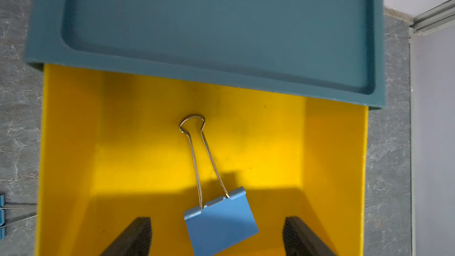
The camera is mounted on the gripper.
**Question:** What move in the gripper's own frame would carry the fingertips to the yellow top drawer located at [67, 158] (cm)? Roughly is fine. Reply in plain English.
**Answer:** The fingertips will meet the yellow top drawer located at [67, 158] after a gripper-frame move of 8 cm to the left, 3 cm up and 2 cm forward.

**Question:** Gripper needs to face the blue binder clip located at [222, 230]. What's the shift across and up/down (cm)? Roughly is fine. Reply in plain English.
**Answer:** Shift 1 cm to the right and 4 cm down.

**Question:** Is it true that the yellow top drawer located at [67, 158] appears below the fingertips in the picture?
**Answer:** No.

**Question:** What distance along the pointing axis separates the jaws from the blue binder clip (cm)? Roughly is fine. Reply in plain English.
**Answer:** Roughly 3 cm ahead of the tips.

